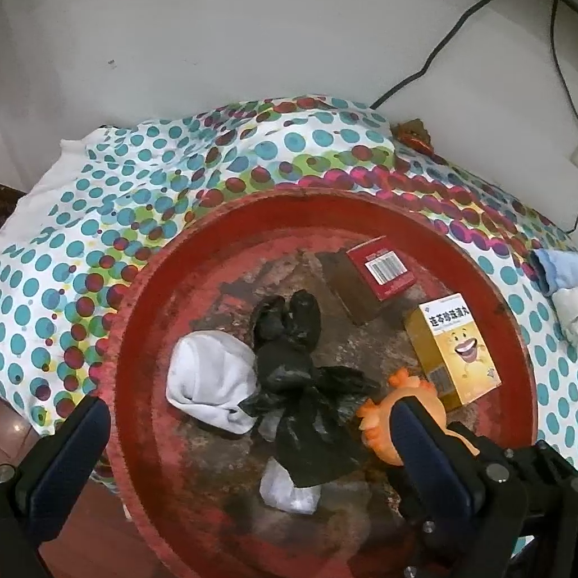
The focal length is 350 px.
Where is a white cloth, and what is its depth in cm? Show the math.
Position in the image: (212, 367)
Edge pixels: (207, 423), (221, 332)
Size in the image = √((221 - 207)² + (423 - 332)²) = 92 px
Real size ≈ 5.4 cm
Distance = focal length · real size / size in the image = 350 · 5.4 / 92 = 20.5 cm
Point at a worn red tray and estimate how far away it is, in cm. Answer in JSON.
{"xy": [328, 570], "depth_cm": 17.2}
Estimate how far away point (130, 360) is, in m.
0.208
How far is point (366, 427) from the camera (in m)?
0.184
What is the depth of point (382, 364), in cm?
25.0
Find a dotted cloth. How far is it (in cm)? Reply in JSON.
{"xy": [53, 291], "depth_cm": 35.7}
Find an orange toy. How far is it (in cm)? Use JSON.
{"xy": [374, 415], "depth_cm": 18.6}
